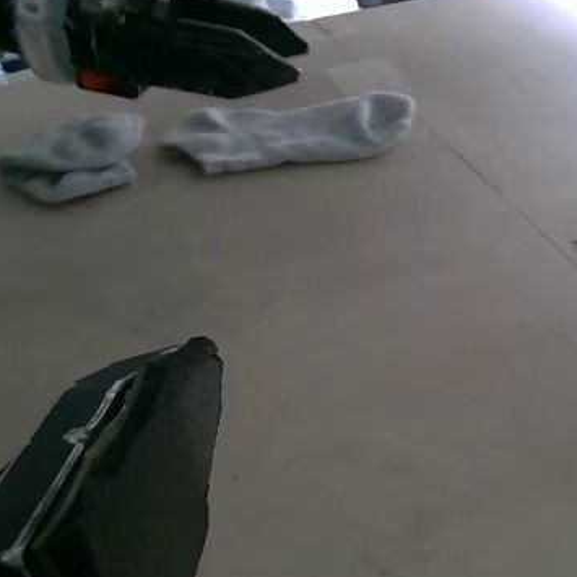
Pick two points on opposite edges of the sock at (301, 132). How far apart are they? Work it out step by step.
True size ≈ 17.4 cm
Endpoints: (165, 146), (412, 121)
Size in the image = √((412 - 165)² + (146 - 121)²) = 248 px
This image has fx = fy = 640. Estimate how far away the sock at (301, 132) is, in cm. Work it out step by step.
Depth = focal length × true size / size in the image = 640 × 17.4 / 248 = 44.9 cm
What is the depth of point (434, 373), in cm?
27.2
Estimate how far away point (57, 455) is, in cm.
6.5
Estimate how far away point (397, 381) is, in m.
0.27
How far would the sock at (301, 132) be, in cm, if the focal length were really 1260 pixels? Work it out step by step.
Depth = focal length × true size / size in the image = 1260 × 17.4 / 248 = 88.4 cm
